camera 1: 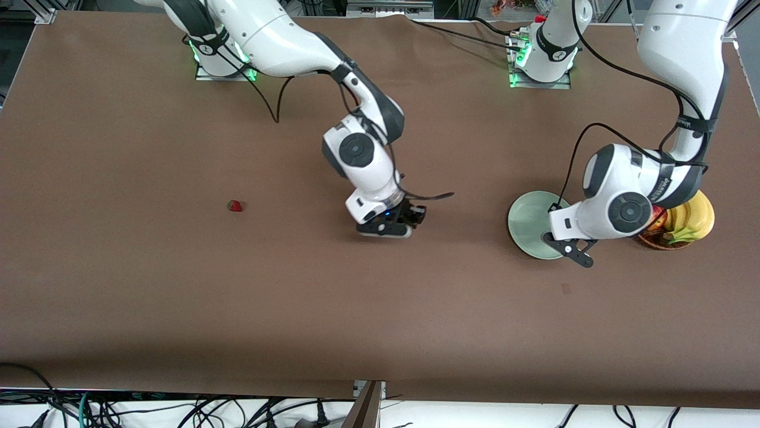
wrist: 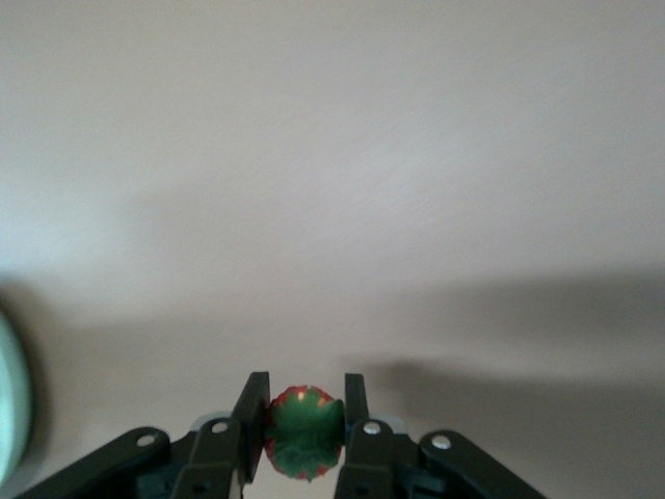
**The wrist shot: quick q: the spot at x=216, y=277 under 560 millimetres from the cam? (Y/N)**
Y.

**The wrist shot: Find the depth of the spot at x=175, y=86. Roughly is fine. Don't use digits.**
Two hundred sixty-four millimetres.

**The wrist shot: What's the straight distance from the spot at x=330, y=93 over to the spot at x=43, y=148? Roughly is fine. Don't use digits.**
Two hundred forty-one millimetres.

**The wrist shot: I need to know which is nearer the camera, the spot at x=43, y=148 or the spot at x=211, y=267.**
The spot at x=211, y=267.

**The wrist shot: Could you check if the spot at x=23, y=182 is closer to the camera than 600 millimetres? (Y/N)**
Y.

